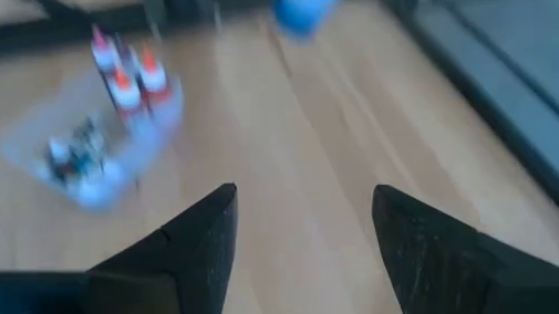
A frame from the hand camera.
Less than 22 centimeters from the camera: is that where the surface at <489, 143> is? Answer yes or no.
no

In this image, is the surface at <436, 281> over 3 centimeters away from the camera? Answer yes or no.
yes

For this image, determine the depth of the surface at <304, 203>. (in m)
It's about 0.432 meters away.

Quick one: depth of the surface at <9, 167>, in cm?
Approximately 43.3 centimeters.

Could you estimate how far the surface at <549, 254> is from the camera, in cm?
Close to 41.7 centimeters.

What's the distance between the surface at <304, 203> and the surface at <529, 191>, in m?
The distance is about 0.288 meters.

